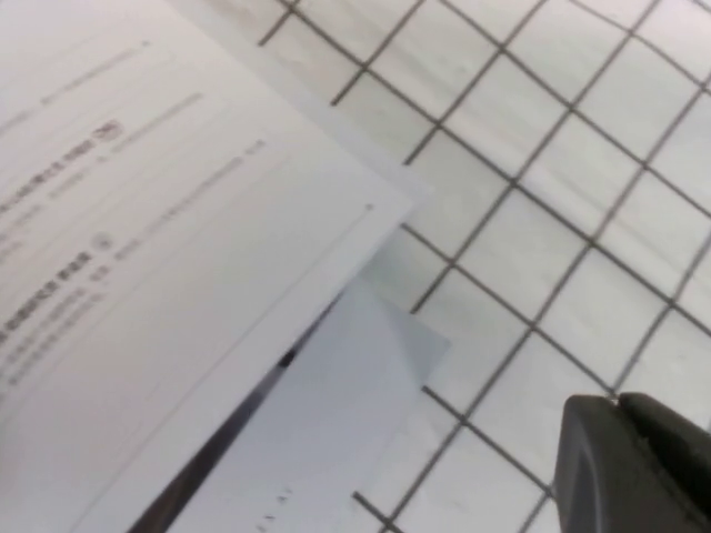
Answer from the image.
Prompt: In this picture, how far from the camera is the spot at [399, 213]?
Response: 11.6 inches

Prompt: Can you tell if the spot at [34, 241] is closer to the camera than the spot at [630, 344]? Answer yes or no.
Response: yes

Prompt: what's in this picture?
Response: Blurry white sheets of paper with printed text lie on a white tiled surface with dark grout lines, and a dark object pokes in at the bottom right.

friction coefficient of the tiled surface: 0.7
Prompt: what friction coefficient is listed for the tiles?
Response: The tiled surface's friction coefficient is listed as 0.7.

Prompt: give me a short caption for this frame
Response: Blurry papers on white tiles

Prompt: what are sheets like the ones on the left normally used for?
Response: Reading printed text

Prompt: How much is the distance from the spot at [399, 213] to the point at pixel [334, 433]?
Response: 3.9 inches

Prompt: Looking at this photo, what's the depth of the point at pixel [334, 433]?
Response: 10.6 inches

